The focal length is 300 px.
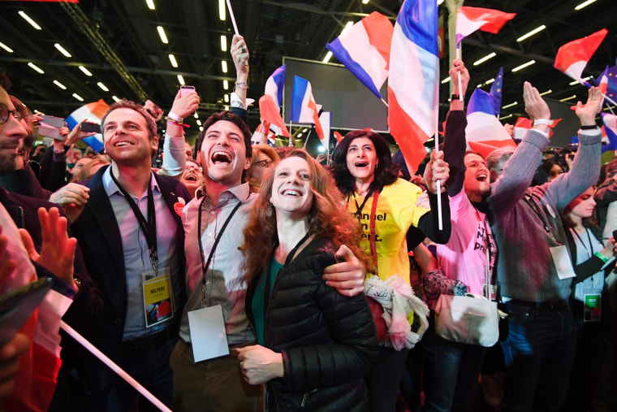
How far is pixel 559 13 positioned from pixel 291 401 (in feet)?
34.0

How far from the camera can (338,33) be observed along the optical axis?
8422mm

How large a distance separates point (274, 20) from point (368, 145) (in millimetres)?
8768

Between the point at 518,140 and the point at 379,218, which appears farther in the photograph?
the point at 518,140

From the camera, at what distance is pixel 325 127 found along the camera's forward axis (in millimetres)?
5000

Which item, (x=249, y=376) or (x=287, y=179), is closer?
(x=249, y=376)

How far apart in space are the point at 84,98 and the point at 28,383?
18.7m

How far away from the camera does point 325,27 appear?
8.63 m

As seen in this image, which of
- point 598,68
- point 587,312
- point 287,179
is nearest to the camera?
point 287,179

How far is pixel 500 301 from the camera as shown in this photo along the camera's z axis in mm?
2051

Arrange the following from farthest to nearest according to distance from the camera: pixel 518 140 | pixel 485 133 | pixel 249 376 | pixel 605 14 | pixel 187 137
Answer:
pixel 187 137, pixel 605 14, pixel 518 140, pixel 485 133, pixel 249 376

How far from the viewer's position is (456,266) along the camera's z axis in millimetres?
1998

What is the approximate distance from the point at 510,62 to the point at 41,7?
14.1m

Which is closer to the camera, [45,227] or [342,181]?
[45,227]

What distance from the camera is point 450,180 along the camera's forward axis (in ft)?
5.56

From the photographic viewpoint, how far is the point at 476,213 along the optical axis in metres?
2.02

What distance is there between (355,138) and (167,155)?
140 centimetres

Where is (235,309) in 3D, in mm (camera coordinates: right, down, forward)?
(-371, 521, 1509)

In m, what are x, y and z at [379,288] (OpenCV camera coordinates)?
(0.35, 0.41, 1.47)

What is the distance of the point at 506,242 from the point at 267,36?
401 inches

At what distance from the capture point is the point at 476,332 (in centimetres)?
177

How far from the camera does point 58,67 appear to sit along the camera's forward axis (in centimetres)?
1116

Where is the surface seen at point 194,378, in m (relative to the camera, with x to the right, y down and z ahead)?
(-0.55, 0.83, 1.45)
